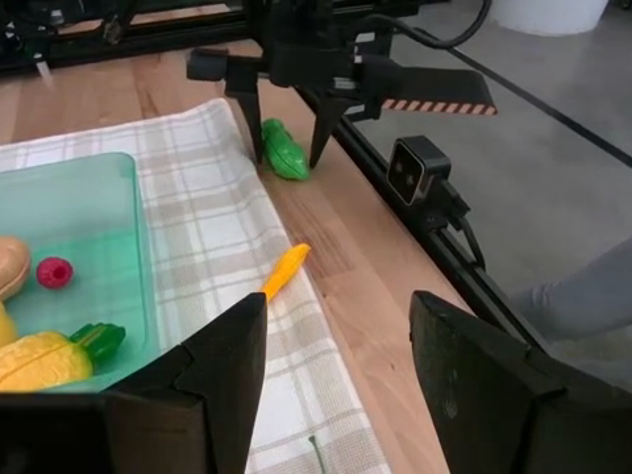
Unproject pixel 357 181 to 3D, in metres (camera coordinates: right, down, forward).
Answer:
(0.039, -0.053, 0.411)

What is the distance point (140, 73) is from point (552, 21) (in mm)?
3303

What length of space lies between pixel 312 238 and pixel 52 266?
19.4 cm

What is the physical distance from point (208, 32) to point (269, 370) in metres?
0.550

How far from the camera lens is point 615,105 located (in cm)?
237.3

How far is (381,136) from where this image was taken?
207.6 cm

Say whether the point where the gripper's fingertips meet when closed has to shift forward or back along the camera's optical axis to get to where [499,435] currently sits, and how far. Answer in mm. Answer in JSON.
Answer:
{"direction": "back", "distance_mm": 46}

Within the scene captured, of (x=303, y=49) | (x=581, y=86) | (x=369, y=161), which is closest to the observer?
(x=303, y=49)

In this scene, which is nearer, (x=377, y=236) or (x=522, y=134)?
(x=377, y=236)

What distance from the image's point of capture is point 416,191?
352 millimetres

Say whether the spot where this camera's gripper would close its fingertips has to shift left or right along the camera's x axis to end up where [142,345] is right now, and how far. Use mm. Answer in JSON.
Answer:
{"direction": "left", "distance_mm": 117}

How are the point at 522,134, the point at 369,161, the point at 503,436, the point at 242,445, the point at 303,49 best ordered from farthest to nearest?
1. the point at 522,134
2. the point at 369,161
3. the point at 303,49
4. the point at 242,445
5. the point at 503,436

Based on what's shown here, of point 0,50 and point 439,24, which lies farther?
point 439,24

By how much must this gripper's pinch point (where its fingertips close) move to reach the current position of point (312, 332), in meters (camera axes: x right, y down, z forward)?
(-0.006, 0.042, 0.169)

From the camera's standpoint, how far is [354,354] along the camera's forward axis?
0.274 metres

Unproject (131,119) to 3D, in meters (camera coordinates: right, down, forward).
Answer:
(-0.213, -0.135, 0.479)

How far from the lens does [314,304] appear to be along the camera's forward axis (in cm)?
29.2

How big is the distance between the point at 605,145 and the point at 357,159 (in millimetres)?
2147

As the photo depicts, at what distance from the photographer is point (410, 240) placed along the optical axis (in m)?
0.356

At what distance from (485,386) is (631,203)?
2.130 m

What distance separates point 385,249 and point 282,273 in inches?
3.65

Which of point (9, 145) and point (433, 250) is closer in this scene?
point (433, 250)

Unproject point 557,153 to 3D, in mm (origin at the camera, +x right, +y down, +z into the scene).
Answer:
(1115, -386, 2029)

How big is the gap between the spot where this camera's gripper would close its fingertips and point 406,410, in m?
0.168

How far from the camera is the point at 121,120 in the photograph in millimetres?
476

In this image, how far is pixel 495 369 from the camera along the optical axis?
69mm

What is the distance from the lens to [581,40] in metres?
3.050
